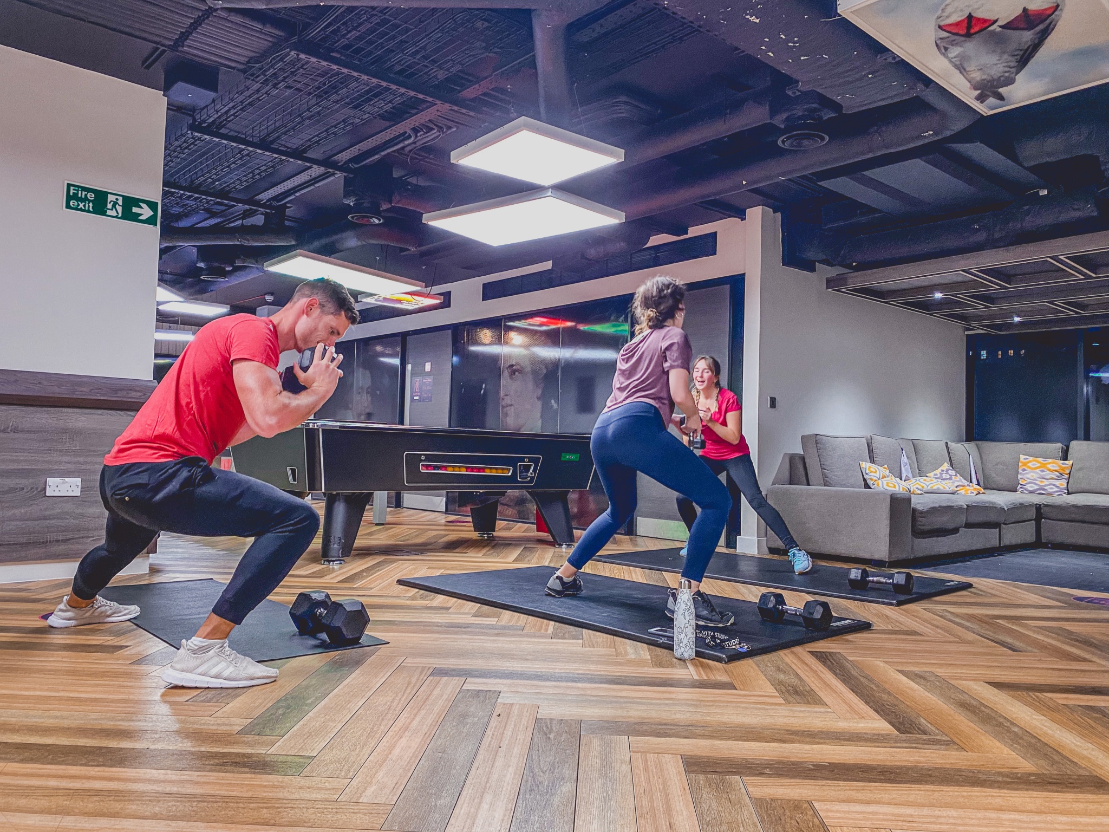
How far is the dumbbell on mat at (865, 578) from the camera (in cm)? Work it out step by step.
Edges: (848, 578), (913, 583)
Real size ≈ 34.6 cm
Size in the image = √((913 - 848)² + (583 - 578)²) = 65 px
Focal length ≈ 770 px
Depth = focal length · real size / size in the image = 770 · 34.6 / 65 = 409.9 cm
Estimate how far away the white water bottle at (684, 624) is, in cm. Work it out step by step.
Edges: (684, 578), (684, 660)
Real size ≈ 28.1 cm
Size in the image = 660 - 578 = 82 px
Depth = focal length · real size / size in the image = 770 · 28.1 / 82 = 263.9 cm
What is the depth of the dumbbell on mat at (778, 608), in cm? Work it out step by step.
Edges: (757, 604), (832, 618)
Real size ≈ 31.5 cm
Size in the image = √((832 - 757)² + (618 - 604)²) = 76 px
Depth = focal length · real size / size in the image = 770 · 31.5 / 76 = 319.1 cm
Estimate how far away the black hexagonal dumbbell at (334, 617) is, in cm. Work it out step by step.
Edges: (290, 607), (366, 629)
Real size ≈ 27.8 cm
Size in the image = √((366 - 290)² + (629 - 607)²) = 79 px
Depth = focal length · real size / size in the image = 770 · 27.8 / 79 = 271.0 cm
